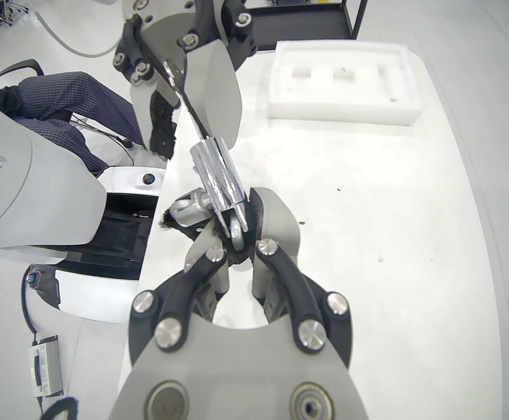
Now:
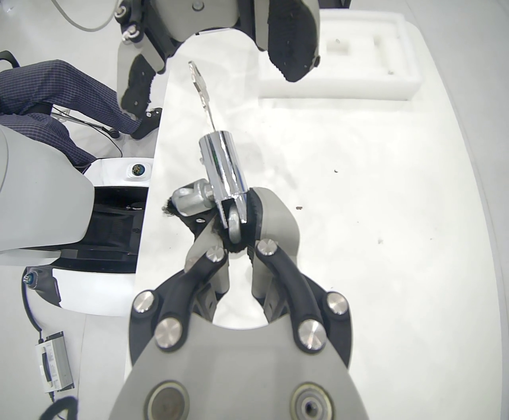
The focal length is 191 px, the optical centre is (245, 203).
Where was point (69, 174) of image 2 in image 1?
[85, 178]
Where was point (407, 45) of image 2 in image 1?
[409, 75]
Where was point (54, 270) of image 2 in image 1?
[57, 272]
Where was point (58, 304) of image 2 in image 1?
[57, 305]
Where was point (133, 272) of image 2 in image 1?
[136, 279]
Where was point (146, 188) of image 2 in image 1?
[156, 197]
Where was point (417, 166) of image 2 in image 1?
[418, 188]
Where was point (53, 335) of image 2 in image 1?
[47, 339]
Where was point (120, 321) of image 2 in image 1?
[115, 328]
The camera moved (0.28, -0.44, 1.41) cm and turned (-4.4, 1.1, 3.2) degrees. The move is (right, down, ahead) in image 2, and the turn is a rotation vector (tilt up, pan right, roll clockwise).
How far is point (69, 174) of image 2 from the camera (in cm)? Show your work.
Match in image 1: (85, 178)
Lens distortion: too large to triangulate
Depth ≈ 36.3 cm
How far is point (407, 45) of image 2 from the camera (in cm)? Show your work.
Match in image 1: (409, 75)
Lens distortion: too large to triangulate
Depth ≈ 32.7 cm
